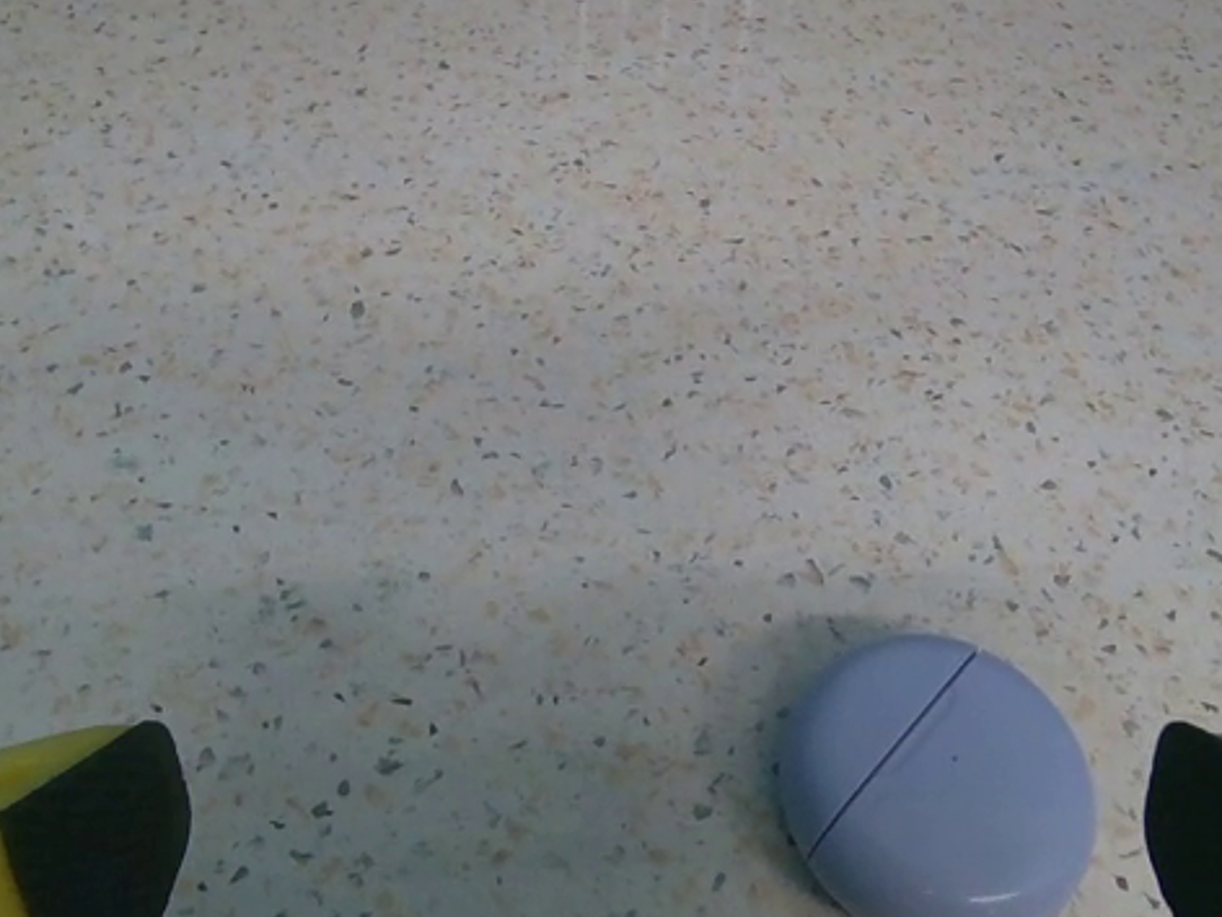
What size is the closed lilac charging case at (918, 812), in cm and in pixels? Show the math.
Actual size ≈ 4.8 cm
Edge pixels: (833, 898), (1040, 691)
Apparent size = sqrt((1040 - 833)^2 + (898 - 691)^2) = 293 px
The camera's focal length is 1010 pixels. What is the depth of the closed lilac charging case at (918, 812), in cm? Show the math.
Distance = focal length * actual size / apparent size = 1010 * 4.8 / 293 = 16.5 cm
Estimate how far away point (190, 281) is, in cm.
23.9
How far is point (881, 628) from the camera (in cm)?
19.3
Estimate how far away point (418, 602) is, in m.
0.189
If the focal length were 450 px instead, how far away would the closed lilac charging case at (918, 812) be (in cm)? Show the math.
Distance = focal length * actual size / apparent size = 450 * 4.8 / 293 = 7.4 cm
